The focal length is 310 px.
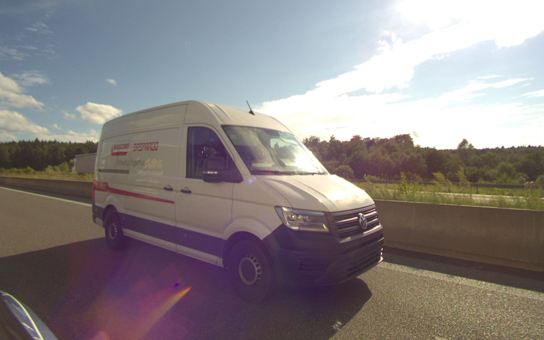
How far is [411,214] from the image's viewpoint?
19.3 feet

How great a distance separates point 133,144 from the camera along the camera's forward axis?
214 inches

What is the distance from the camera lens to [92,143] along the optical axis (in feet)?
22.0

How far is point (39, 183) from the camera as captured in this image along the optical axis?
81.6ft

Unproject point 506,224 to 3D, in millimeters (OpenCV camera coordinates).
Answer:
(3728, 850, 4899)

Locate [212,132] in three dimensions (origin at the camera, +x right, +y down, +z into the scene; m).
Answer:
(-1.03, -0.62, 5.31)

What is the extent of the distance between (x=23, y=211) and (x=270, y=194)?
12.3 meters

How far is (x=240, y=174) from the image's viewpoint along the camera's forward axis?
4.55m

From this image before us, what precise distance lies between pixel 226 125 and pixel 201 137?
893 mm

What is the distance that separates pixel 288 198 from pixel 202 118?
2299 mm

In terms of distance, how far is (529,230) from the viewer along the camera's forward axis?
185 inches

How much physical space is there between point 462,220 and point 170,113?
535 centimetres

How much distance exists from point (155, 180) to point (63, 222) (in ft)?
20.3

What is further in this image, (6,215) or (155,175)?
(6,215)

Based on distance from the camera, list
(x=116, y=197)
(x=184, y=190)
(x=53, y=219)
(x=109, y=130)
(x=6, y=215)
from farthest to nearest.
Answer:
1. (x=6, y=215)
2. (x=53, y=219)
3. (x=109, y=130)
4. (x=116, y=197)
5. (x=184, y=190)

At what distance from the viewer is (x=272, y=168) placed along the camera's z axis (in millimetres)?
5693

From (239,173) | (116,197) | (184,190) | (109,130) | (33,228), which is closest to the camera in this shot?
(184,190)

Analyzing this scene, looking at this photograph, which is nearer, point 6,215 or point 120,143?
point 120,143

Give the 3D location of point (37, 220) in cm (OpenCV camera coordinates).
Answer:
(-739, 153, 981)

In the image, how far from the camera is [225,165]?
6244mm

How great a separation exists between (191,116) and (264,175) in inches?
72.0

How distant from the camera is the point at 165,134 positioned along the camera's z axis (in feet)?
15.6

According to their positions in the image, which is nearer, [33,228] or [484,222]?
[484,222]
